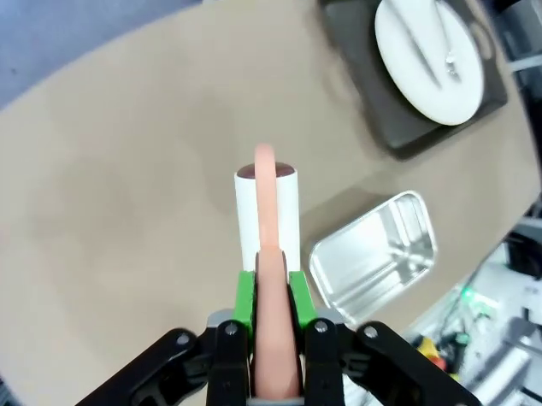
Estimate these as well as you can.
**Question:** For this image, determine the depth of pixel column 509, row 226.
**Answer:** Roughly 54cm from the viewpoint.

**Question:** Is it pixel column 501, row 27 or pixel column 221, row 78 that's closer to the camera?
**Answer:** Pixel column 221, row 78 is in front.

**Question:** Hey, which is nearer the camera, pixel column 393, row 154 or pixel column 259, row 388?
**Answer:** It looks like pixel column 259, row 388 is nearer.

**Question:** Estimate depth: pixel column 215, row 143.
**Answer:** Its depth is about 37cm.

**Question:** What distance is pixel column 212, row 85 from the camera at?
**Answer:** It's about 37cm away.

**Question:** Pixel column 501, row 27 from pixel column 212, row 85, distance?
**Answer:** Just about 245cm.

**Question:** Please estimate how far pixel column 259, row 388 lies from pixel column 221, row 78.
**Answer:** roughly 36cm

